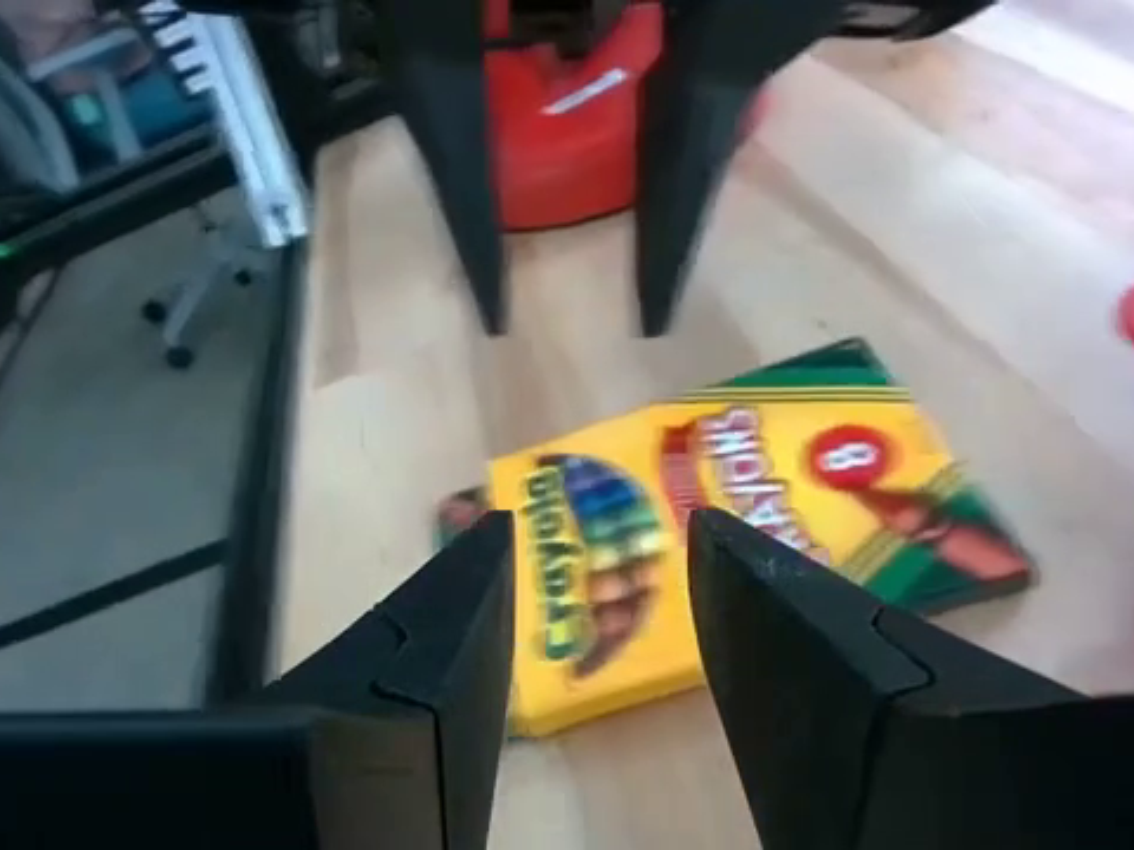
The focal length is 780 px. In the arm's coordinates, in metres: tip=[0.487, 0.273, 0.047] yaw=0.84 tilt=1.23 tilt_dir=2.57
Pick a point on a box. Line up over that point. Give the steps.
Box: pixel (799, 447)
Spot straight below the gripper: (713, 724)
Error right in the picture ≈ 0.030 m
Error up in the picture ≈ 0.056 m
Picture right, in the arm's axes = (cos(yaw), sin(yaw)) = (cos(0.84), sin(0.84)) = (0.667, 0.745)
Picture up, in the arm's axes = (-sin(yaw), cos(yaw)) = (-0.745, 0.667)
Move = error right * picture right + error up * picture up = 0.030 * (0.667, 0.745) + 0.056 * (-0.745, 0.667) = (-0.022, 0.060) m
New position = tip + move = (0.487, 0.273) + (-0.022, 0.060) = (0.465, 0.333) m
Length of the move = sqrt((-0.022)^2 + 0.060^2) = 0.064 m
Lined up to begin with (within 0.02 m)? 0.064 >= 0.02, so no
